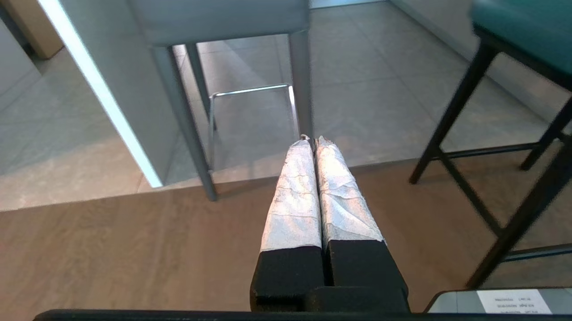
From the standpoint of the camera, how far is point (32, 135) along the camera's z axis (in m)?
1.42

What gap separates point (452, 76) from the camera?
1525mm

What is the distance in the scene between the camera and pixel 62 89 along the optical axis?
1.74 m

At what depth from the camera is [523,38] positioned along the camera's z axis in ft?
1.62

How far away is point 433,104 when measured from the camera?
4.452 ft

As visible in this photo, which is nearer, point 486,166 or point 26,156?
point 486,166

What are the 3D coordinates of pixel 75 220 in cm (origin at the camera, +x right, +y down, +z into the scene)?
(-76.0, 20.4, 101.9)

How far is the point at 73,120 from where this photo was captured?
1491 mm

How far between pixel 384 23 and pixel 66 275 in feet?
7.54

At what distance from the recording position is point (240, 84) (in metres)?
1.64

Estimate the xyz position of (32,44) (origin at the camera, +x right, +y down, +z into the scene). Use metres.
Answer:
(-1.827, -0.849, 2.039)

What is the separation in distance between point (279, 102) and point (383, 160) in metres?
0.61

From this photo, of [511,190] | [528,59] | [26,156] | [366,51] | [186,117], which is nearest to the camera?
[528,59]

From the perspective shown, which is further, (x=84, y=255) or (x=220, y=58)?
(x=220, y=58)

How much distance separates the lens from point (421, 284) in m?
0.79

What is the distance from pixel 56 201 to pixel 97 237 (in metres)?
0.29

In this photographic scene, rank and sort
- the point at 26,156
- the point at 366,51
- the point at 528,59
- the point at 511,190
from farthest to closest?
the point at 366,51 > the point at 26,156 > the point at 511,190 > the point at 528,59

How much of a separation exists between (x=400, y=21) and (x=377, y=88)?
0.96 m

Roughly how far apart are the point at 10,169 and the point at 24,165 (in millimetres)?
58

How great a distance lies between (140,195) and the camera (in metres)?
1.08

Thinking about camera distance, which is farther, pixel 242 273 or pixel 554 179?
pixel 242 273

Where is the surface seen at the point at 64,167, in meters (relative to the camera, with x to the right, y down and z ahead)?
(-0.963, 0.018, 1.225)

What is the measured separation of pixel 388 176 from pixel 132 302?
2.994ft
